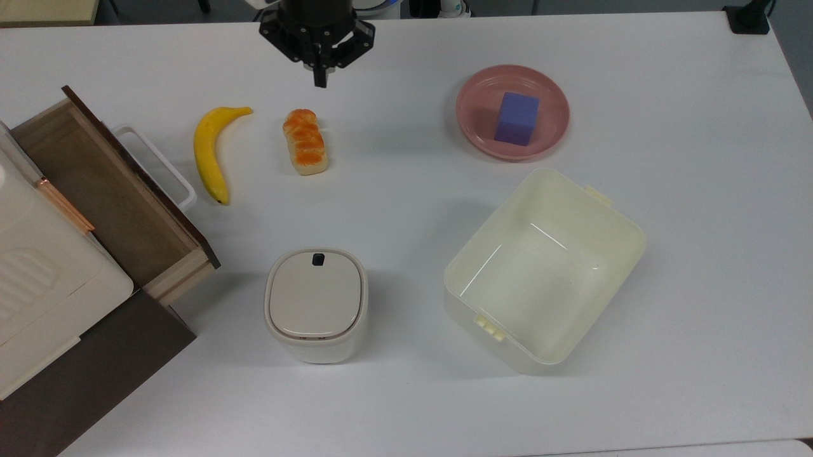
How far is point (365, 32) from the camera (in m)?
0.622
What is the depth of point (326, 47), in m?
0.623
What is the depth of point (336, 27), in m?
0.602
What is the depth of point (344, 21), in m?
0.593
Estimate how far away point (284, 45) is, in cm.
63.3
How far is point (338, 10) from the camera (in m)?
0.563
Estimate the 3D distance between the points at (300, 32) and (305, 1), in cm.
6.4
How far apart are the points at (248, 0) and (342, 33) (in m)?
0.138
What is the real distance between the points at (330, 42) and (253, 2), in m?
0.140
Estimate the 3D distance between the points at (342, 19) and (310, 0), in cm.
6.0
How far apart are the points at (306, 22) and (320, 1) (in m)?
0.032
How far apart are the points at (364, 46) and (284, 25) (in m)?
0.087
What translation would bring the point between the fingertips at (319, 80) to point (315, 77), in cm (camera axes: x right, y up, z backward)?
-0.1, -0.1, 1.7
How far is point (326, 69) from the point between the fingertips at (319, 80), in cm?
3.3
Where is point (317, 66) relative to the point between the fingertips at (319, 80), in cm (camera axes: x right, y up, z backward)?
0.4, 0.6, 3.6
